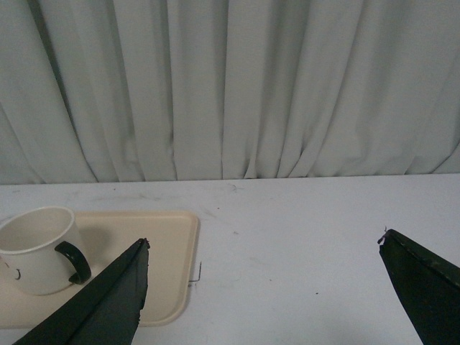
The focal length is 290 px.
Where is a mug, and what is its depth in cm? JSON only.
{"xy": [39, 248], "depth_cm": 33.9}
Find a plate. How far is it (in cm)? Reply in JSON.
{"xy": [159, 238], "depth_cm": 47.9}
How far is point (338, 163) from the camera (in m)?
0.616
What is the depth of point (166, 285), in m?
0.398
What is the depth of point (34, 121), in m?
0.528
